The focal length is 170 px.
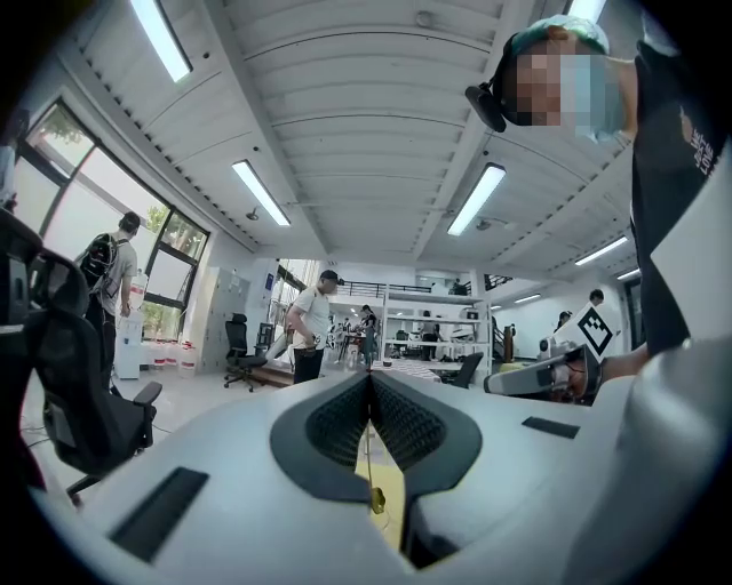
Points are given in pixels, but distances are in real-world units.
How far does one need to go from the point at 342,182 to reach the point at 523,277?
5013 mm

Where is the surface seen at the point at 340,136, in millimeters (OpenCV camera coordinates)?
(-299, -1628, 1474)

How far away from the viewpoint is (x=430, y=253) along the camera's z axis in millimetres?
3996

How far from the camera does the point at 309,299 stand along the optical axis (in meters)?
1.800

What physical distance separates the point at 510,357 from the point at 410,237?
635.9 centimetres

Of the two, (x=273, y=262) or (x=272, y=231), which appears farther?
(x=273, y=262)

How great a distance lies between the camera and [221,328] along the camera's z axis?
8.491 ft

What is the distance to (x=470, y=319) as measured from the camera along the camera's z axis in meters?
3.123

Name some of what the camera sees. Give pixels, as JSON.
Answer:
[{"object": "thin gold metal spoon", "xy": [376, 498]}]

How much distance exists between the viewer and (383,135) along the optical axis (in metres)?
1.449

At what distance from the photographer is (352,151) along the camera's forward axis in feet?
5.452

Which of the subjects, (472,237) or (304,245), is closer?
(472,237)

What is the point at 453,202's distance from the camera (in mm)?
2314

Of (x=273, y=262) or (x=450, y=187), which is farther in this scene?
(x=273, y=262)

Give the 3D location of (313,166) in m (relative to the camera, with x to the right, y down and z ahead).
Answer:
(-0.685, -1.551, 1.857)

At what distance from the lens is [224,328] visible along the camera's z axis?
105.48 inches

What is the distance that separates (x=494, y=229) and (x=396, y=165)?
2.269m

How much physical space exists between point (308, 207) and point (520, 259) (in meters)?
4.963
